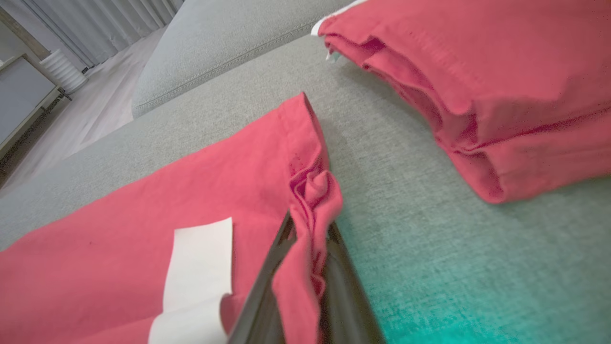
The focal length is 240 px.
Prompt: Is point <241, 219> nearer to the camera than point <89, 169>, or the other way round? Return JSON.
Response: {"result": "point <241, 219>"}

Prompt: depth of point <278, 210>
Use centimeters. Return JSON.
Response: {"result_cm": 10}

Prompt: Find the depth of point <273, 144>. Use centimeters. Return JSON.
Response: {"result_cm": 12}

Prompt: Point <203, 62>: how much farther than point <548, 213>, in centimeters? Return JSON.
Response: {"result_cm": 33}

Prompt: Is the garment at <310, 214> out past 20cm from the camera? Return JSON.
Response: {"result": false}

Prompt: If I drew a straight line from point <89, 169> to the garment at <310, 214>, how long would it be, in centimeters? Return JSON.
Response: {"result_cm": 25}

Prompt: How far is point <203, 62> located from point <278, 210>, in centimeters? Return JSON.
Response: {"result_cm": 42}

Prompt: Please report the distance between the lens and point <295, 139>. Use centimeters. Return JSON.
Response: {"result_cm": 11}

